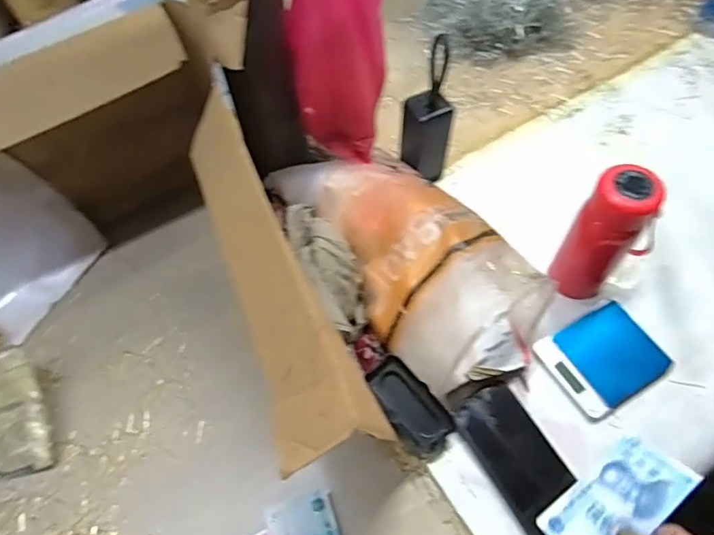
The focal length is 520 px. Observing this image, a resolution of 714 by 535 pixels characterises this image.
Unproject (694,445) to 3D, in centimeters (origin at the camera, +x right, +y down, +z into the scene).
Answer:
(36.6, 19.4, 56.0)

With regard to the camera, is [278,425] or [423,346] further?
[423,346]

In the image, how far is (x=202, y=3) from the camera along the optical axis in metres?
0.507

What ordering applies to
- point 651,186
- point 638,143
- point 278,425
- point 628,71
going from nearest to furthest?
point 278,425
point 651,186
point 638,143
point 628,71

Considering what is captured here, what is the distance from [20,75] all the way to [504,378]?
24.05 inches

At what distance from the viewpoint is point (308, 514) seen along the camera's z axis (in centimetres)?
51.7

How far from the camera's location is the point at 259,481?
1.862 ft

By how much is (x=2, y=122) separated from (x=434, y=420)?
0.552 metres

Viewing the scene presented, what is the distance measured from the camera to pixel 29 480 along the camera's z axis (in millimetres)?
570

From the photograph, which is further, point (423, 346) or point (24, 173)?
point (24, 173)

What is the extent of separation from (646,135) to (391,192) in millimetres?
471

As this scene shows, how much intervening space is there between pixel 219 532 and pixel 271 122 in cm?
47.5

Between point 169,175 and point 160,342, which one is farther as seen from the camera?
point 169,175

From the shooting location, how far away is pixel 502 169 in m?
0.797

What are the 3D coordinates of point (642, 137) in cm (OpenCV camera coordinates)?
(43.8, -19.8, 82.0)

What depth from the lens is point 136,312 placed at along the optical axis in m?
0.679

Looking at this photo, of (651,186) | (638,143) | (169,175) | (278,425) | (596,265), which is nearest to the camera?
(278,425)

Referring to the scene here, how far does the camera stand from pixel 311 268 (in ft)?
1.917

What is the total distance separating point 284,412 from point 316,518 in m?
0.191

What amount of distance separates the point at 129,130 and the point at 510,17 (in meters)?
0.614

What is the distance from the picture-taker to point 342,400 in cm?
34.6

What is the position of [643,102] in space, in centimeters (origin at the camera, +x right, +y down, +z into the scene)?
(45.7, -26.2, 85.6)

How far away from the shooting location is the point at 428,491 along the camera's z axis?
21.42 inches
